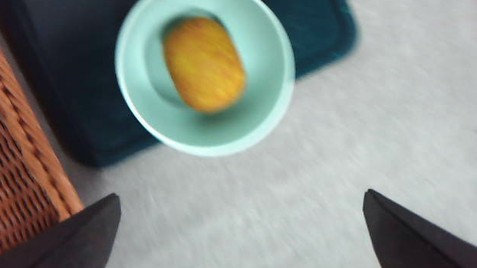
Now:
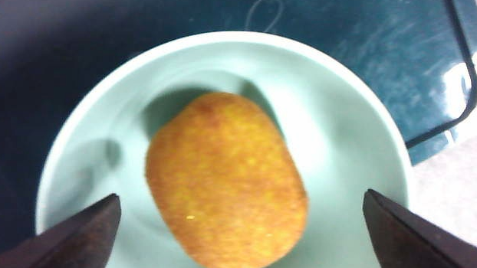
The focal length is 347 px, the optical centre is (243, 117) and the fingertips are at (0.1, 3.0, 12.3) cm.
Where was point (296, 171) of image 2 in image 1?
[237, 56]
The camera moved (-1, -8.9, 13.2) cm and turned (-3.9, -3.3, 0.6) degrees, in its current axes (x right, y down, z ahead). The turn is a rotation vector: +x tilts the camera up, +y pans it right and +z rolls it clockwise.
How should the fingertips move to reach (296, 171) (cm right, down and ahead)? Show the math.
In image 1: (237, 56)
Lens distortion: small
Without the rotation = (237, 56) rotated by (3.9, 3.3, -0.6) degrees = (256, 31)
Disparity in y = 31 − 171 = -140 px
Pixels from centre = 31 − 117 = -86 px
Depth = (focal length × move down − pixels from centre × move ahead) ÷ disparity = (347 × (-8.9) − (-86) × 13.2) ÷ (-140) = (-3088.3 − (-1135.2)) ÷ (-140) = -1953.1 ÷ (-140) = 14.0 cm
Right of the camera = (x − centre x) × depth ÷ focal length = (296 − 243) × 14.0 ÷ 347 = 2.1 cm
Down from the camera = (y − centre y) × depth ÷ focal length = (171 − 117) × 14.0 ÷ 347 = 2.2 cm
From the fingertips = (right, down, depth) − fingertips = (2.1, 2.2, 14.0) − (0.1, 3.0, 12.3) = (2.0, -0.8, 1.7) cm
Between the fingers? no
